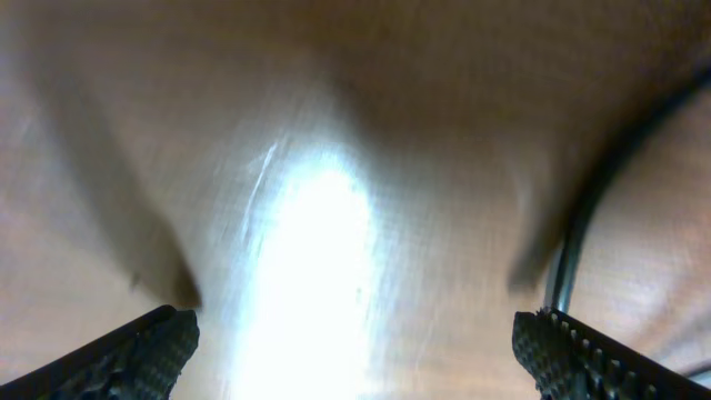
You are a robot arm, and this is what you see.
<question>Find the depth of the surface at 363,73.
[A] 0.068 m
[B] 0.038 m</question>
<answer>A</answer>
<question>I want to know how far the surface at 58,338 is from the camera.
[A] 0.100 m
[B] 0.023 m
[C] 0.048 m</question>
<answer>A</answer>
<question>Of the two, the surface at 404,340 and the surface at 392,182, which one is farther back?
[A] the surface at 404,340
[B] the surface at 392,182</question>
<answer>A</answer>
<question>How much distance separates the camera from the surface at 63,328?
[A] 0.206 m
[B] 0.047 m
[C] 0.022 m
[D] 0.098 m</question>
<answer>D</answer>
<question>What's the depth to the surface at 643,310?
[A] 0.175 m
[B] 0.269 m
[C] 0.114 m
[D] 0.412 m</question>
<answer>C</answer>
